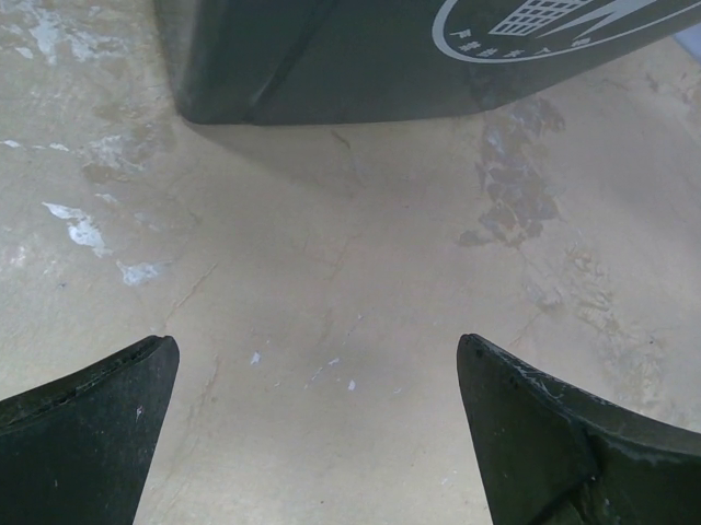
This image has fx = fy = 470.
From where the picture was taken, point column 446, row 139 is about 0.379 m away.
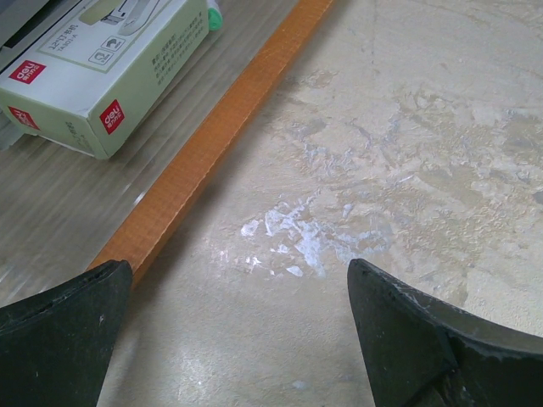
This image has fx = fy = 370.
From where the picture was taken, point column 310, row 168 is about 0.216 m away.
